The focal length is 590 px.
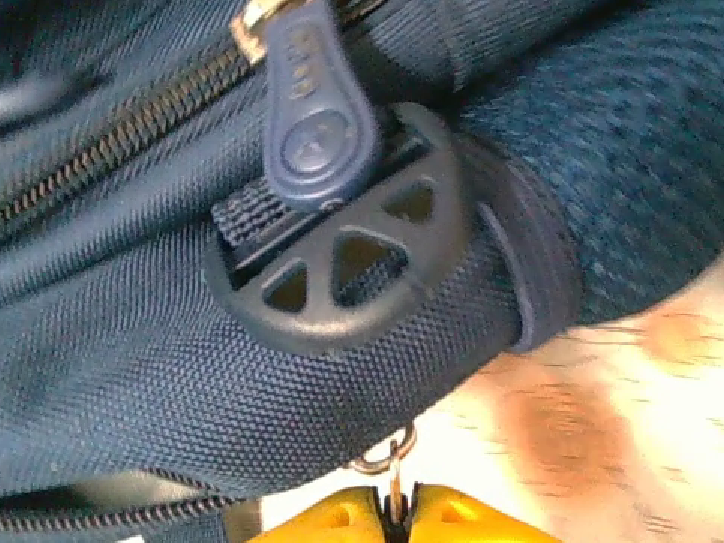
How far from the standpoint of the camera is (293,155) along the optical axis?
0.220 ft

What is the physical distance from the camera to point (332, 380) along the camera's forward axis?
0.066 meters

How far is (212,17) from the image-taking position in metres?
0.088

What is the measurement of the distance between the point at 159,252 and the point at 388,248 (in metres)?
0.034

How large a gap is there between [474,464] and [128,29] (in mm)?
114

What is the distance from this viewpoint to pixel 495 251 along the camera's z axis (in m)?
0.068

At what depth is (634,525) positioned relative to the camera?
0.425 feet

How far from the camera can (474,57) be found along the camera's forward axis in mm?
83

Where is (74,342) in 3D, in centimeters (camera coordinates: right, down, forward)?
(-3.7, 0.9, 7.6)

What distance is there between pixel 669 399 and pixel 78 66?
140 mm

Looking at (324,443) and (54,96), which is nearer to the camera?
(324,443)

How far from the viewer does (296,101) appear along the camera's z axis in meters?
0.069

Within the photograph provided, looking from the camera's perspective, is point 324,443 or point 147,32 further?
point 147,32

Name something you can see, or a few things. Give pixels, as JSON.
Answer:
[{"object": "zip ring", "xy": [382, 465]}]

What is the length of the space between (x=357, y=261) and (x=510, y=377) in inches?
3.49

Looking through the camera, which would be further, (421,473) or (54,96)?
(421,473)

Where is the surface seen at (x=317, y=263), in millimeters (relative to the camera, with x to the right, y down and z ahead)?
(-5, -1, 65)

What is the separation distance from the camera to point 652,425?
0.135 meters
